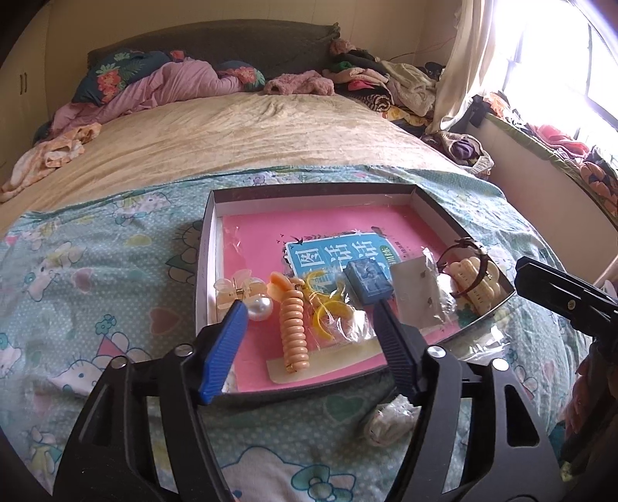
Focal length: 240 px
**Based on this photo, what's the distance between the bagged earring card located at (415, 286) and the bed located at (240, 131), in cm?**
54.6

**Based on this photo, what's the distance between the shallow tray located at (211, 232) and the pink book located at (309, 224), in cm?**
11.6

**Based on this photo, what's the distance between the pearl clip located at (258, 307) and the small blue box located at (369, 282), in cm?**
9.4

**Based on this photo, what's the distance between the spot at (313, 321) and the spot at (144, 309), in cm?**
15.0

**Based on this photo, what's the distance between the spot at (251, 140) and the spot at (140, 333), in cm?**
47.0

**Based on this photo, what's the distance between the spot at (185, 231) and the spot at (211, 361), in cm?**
22.0

